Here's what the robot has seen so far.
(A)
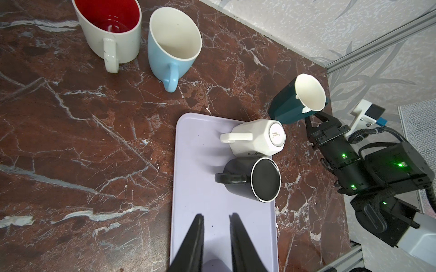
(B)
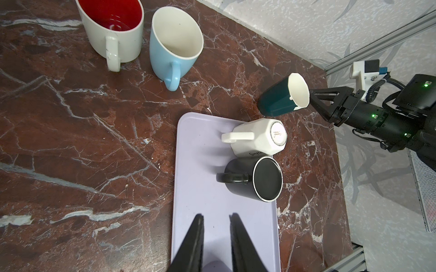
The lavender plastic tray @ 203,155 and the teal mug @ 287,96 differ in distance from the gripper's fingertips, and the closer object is the lavender plastic tray.
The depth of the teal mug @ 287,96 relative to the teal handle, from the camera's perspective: farther.
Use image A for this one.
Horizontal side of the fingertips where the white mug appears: right
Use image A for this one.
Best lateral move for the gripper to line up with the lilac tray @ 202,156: left.
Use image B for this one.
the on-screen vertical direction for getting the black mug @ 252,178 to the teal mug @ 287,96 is up
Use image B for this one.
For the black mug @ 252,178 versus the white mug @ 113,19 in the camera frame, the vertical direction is down.
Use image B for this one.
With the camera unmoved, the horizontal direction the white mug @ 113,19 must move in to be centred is right.
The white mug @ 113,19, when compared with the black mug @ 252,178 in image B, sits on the left.
